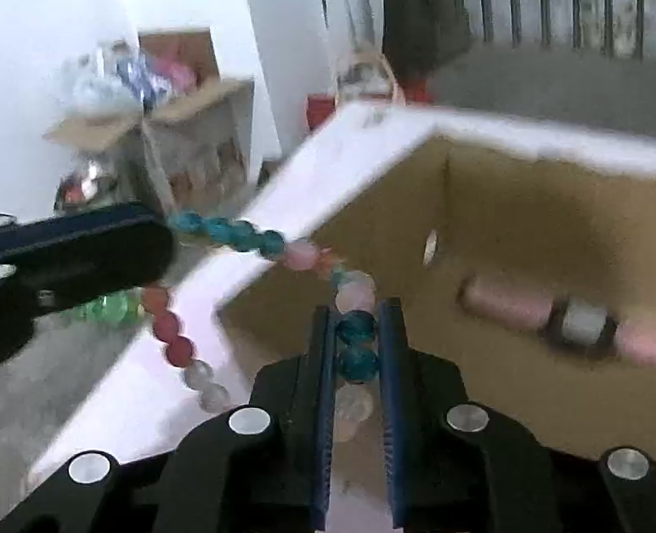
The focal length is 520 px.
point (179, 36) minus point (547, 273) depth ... 100.9 centimetres
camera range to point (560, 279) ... 37.3 centimetres
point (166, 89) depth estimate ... 127.7 centimetres
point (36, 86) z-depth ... 132.1 centimetres
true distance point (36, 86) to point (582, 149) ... 146.2 centimetres
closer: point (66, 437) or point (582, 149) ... Point (66, 437)
